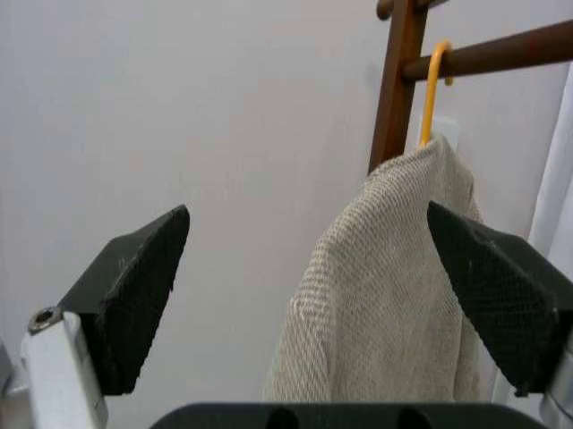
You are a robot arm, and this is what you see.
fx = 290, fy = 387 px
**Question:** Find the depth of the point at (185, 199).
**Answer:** 527 millimeters.

